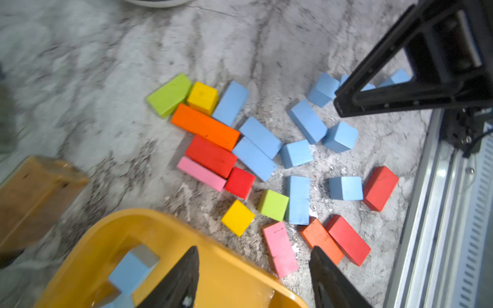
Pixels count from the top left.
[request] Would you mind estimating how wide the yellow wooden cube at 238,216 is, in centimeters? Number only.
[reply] 2.9
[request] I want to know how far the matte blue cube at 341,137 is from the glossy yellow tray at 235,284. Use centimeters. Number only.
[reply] 22.7
